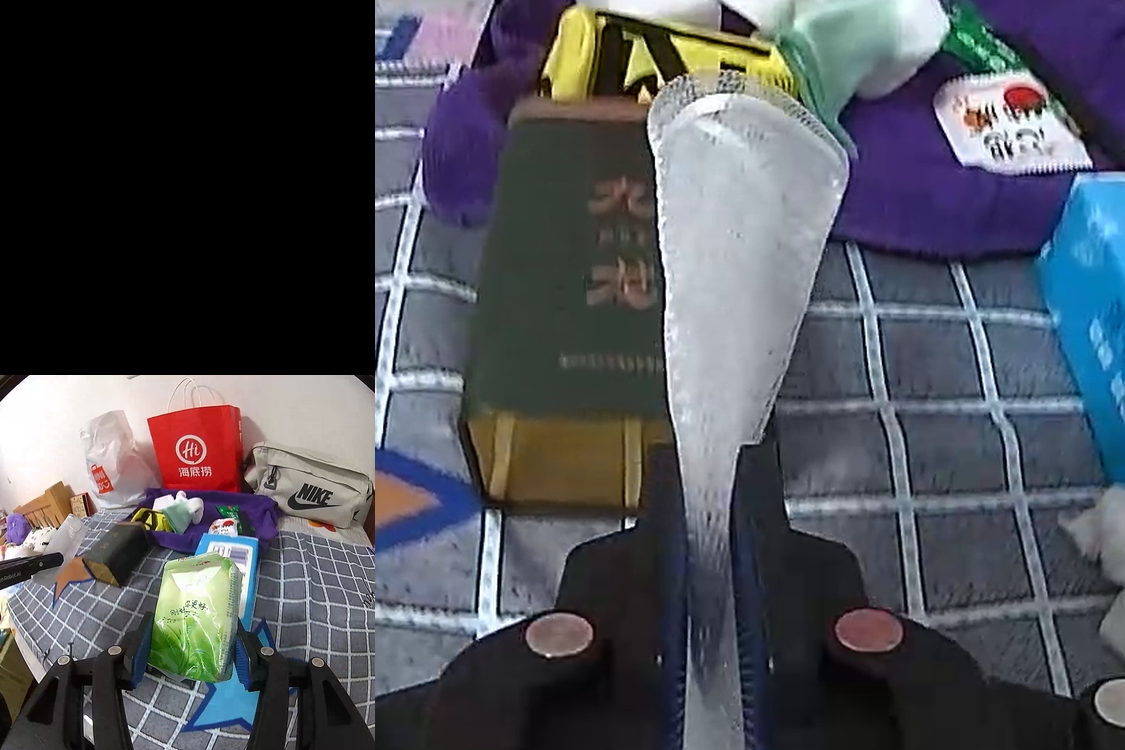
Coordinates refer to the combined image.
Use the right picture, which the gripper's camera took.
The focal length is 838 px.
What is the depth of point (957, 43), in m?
0.41
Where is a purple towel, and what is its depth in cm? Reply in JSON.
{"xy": [936, 198], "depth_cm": 30.0}
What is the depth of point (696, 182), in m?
0.13
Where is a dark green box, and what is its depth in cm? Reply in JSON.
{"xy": [570, 321], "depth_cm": 21.1}
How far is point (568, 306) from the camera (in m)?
0.21
